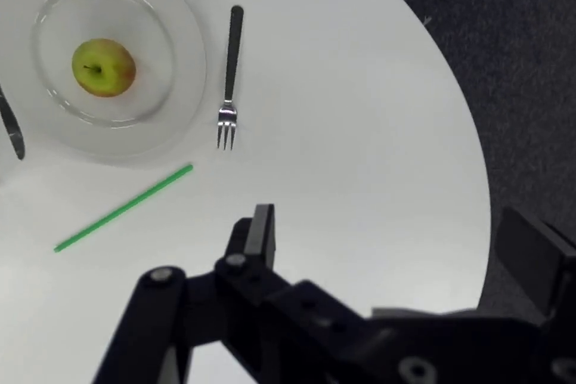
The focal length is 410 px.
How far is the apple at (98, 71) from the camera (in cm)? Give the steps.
True size ≈ 6.6 cm
Edges: (83, 87), (123, 47)
Size in pixels = √((123 − 83)² + (87 − 47)²) = 57 px
Distance = focal length × true size / size in pixels = 410 × 6.6 / 57 = 47.5 cm
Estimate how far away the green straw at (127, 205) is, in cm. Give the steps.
True size ≈ 25.4 cm
Edges: (54, 251), (192, 165)
Size in pixels = √((192 − 54)² + (251 − 165)²) = 163 px
Distance = focal length × true size / size in pixels = 410 × 25.4 / 163 = 63.9 cm
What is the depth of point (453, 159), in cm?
61.6
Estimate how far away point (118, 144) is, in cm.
55.4
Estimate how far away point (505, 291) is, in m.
1.54
